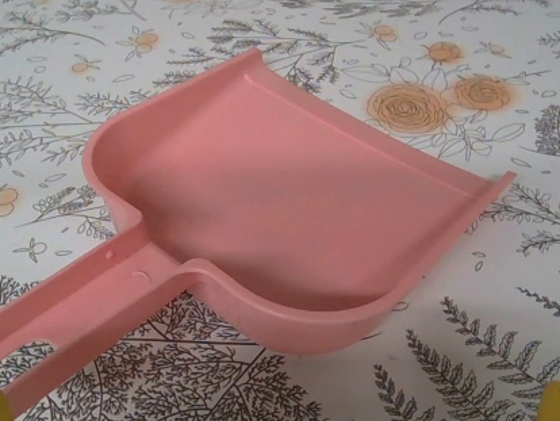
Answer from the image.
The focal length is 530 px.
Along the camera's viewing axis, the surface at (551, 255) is 20.5 cm out.
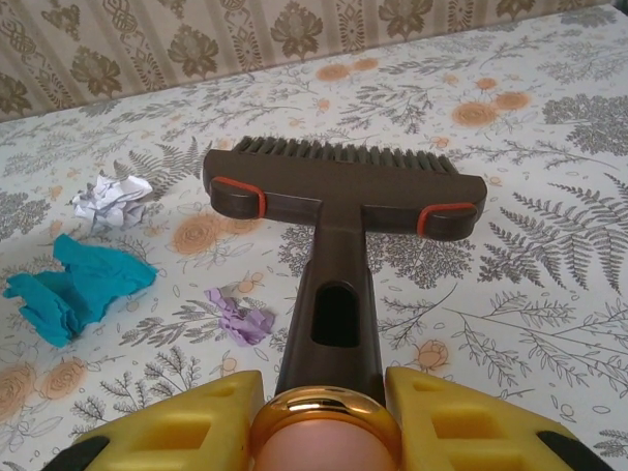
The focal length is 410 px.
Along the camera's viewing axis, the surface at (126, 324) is 29.9 cm out.
